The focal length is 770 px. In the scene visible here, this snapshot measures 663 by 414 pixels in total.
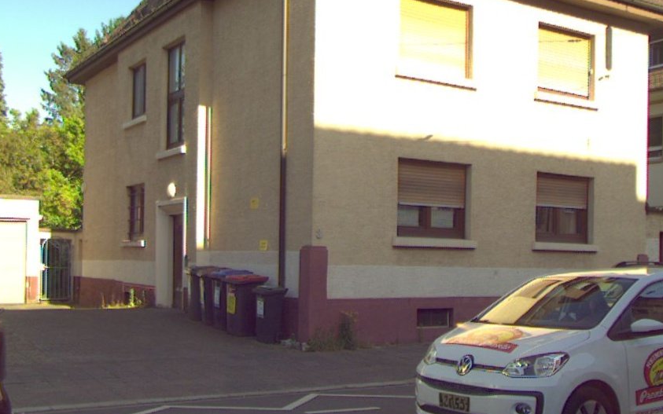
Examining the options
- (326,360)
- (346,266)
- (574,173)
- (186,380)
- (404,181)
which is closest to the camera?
(186,380)

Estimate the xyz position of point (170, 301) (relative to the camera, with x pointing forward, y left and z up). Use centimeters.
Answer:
(1689, 360, -201)

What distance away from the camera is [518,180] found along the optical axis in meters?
16.1

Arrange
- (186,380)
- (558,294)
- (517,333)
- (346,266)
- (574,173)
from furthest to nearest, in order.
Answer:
(574,173) > (346,266) > (186,380) > (558,294) > (517,333)

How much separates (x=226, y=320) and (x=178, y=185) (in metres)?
4.08

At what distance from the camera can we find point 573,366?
19.4 feet

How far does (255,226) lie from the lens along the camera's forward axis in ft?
47.5

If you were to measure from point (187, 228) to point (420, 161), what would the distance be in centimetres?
512

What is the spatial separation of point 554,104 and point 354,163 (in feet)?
17.5

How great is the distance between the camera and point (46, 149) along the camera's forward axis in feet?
147

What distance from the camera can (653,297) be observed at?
7.03 meters

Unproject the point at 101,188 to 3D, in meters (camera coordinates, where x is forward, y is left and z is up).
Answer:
(21.81, 6.60, 0.52)

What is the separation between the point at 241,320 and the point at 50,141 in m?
29.9

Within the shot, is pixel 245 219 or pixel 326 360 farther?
pixel 245 219

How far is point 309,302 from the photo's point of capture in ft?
42.5

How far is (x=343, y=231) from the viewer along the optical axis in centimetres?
1349

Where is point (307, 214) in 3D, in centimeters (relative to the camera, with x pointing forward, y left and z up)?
(1311, 41, -13)

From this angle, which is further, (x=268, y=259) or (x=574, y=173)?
(x=574, y=173)

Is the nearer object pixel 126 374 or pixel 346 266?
pixel 126 374

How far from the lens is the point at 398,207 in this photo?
47.6ft

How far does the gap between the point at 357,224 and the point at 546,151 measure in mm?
5075

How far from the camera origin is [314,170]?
13.1m

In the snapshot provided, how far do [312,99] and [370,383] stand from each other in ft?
17.4
